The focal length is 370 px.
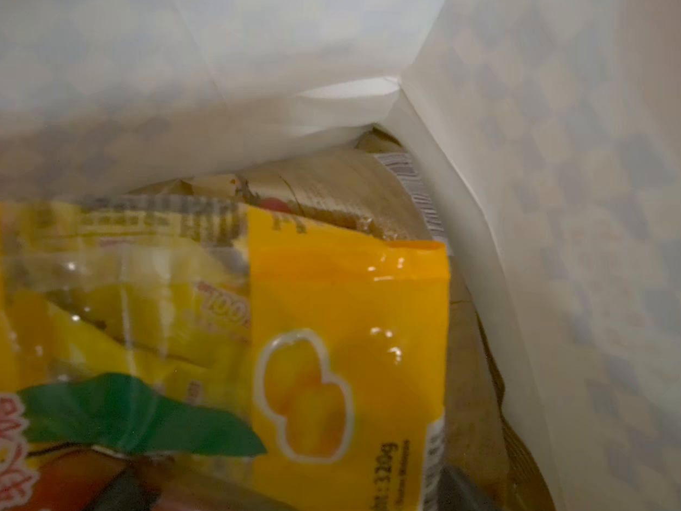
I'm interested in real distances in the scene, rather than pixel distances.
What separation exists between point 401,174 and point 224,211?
12.1cm

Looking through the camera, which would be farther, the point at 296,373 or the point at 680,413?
the point at 680,413

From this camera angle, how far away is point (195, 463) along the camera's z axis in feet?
0.25

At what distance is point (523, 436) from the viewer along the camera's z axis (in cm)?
18.2

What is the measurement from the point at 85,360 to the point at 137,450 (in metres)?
0.02

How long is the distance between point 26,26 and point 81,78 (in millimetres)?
18

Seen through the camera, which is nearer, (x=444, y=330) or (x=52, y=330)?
(x=52, y=330)

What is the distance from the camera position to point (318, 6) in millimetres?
102

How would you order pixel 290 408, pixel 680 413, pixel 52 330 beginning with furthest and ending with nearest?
1. pixel 680 413
2. pixel 290 408
3. pixel 52 330

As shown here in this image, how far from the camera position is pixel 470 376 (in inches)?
6.36

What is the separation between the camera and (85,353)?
64 millimetres

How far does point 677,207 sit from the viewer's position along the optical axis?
3.41 inches

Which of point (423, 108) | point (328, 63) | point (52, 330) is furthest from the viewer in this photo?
point (423, 108)

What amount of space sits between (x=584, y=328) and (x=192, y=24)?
0.473 ft

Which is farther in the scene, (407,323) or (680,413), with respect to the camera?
(680,413)

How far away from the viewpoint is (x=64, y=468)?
6.6cm

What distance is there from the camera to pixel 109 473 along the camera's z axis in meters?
0.07

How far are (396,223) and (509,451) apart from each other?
0.12 metres

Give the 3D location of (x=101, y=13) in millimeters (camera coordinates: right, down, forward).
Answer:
(-50, -47, 72)

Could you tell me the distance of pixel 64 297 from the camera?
0.202 ft

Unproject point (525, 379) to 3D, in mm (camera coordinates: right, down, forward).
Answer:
(80, 52, 172)

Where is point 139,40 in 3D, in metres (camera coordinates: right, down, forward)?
(-0.048, -0.048, 0.084)
